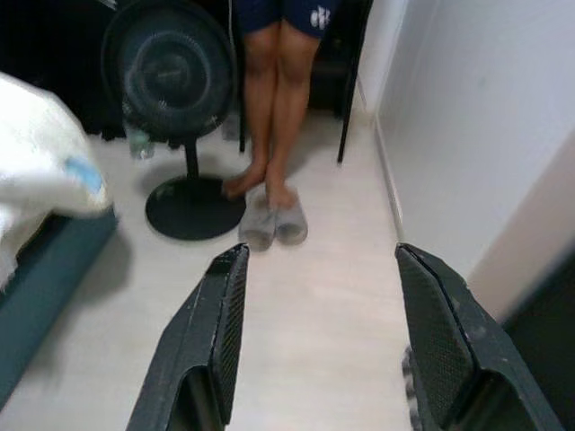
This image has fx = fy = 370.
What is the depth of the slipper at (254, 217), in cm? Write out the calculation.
True span: about 10.7 cm
Endpoints: (243, 215), (275, 222)
Span in pixels = sqrt((275 - 243)^2 + (222 - 215)^2) = 33 px
Distance = focal length * true span / span in pixels = 370 * 10.7 / 33 = 120.0 cm
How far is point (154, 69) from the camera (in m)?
0.89
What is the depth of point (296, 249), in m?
1.12
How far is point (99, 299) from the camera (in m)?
0.93
